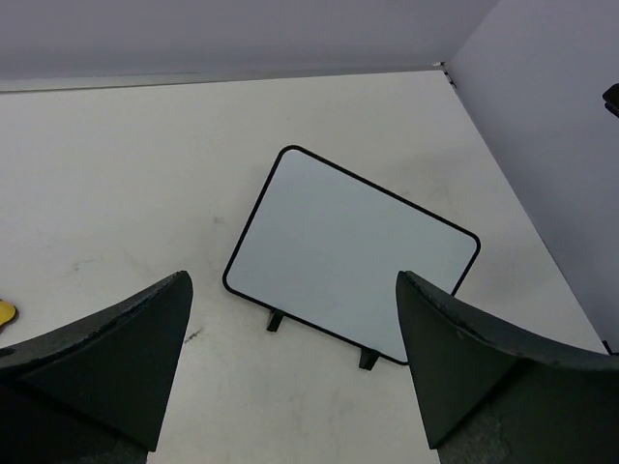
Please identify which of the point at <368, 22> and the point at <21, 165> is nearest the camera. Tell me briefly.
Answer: The closer one is the point at <21, 165>.
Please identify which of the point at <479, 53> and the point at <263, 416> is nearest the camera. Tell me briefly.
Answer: The closer one is the point at <263, 416>.
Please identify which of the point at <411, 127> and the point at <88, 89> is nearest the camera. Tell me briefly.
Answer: The closer one is the point at <88, 89>.
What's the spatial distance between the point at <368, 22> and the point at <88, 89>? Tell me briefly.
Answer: 505 millimeters
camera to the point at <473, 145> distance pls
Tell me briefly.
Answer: It's 825 millimeters away.
